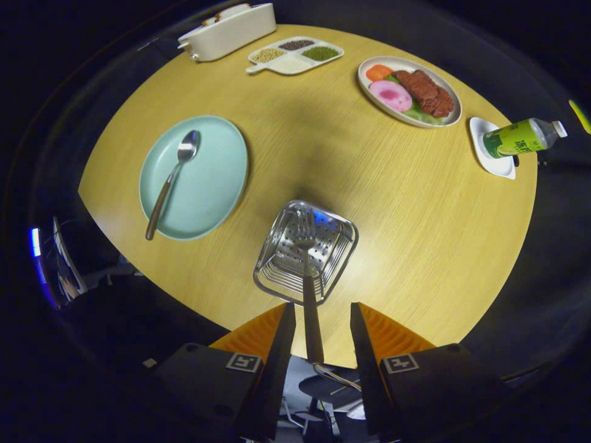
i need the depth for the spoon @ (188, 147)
0.280 meters
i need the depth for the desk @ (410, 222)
0.258 meters
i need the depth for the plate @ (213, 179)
0.281 meters
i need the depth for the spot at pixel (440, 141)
0.246 meters
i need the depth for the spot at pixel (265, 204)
0.279 meters
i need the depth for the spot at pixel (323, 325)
0.278 meters
